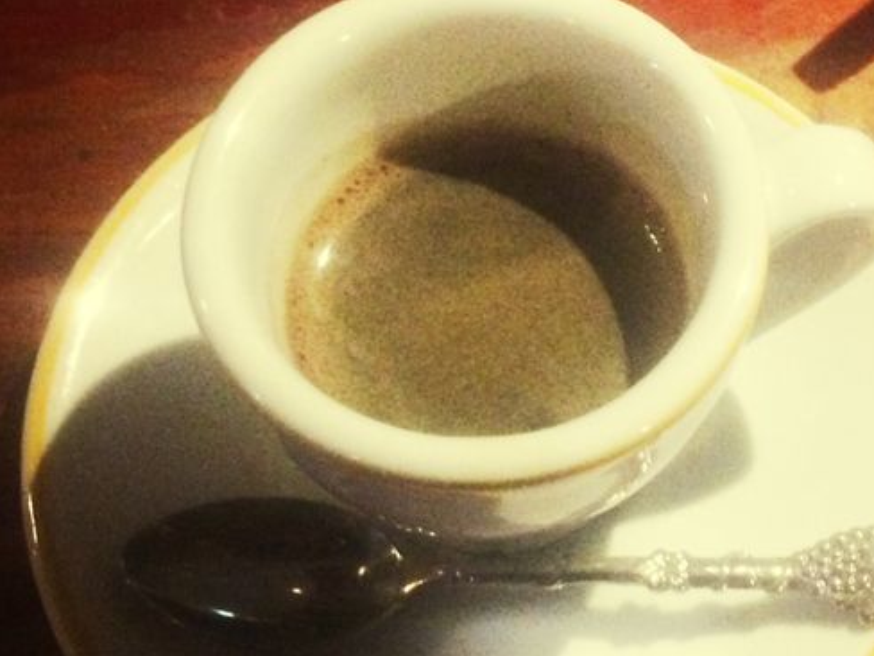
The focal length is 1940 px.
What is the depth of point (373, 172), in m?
0.260
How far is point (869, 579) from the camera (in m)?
0.240
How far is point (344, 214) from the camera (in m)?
0.260
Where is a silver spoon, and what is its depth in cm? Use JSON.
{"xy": [387, 569], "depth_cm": 24.1}
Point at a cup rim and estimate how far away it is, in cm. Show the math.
Pixel: (470, 450)
Edges: (181, 230), (763, 250)
Apparent size = √((763 - 181)² + (250 - 230)²) = 582 px
Physical size ≈ 6.5 cm
Depth = focal length × physical size / apparent size = 1940 × 6.5 / 582 = 21.7 cm
